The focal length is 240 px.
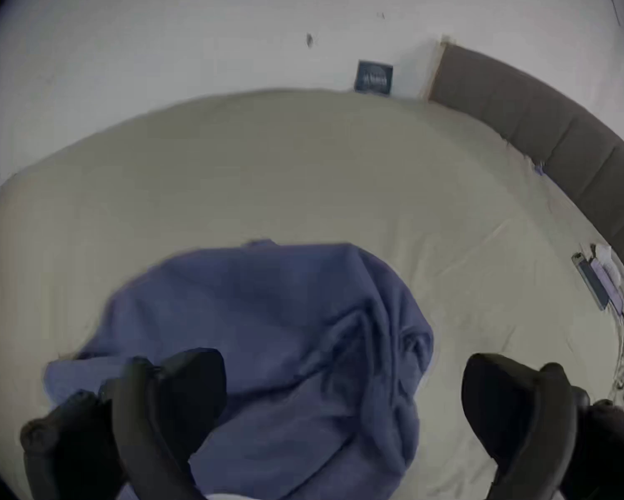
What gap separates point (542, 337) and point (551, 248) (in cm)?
22.3

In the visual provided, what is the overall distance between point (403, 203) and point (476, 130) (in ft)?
1.95

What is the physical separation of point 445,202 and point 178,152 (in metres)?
0.48

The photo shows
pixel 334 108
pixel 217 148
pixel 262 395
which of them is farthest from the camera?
pixel 334 108

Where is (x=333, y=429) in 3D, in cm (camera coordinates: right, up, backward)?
(1.0, -13.0, -13.8)

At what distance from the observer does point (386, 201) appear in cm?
32.0

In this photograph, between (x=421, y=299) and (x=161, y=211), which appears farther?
(x=161, y=211)

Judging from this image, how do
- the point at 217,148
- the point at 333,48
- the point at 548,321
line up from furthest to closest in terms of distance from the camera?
the point at 333,48, the point at 217,148, the point at 548,321

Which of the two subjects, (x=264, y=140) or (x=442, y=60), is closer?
(x=264, y=140)

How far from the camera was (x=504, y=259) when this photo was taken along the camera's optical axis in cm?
26.7

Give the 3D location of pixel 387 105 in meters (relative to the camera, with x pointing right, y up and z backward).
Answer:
(0.232, 0.475, -0.647)

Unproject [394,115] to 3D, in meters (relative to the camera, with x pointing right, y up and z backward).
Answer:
(0.230, 0.397, -0.586)

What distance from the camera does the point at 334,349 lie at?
174 millimetres

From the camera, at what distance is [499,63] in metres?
0.47

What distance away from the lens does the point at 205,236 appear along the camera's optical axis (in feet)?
0.85

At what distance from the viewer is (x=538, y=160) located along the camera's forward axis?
1.521 ft

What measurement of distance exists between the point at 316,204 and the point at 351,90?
32.08 inches

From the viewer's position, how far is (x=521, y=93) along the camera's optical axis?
0.44 m

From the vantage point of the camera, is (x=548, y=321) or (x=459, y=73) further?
(x=459, y=73)

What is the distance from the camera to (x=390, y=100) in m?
0.70

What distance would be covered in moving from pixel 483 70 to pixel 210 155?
37.70 inches

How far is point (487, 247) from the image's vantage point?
0.918 feet

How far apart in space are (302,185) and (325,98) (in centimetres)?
47.9
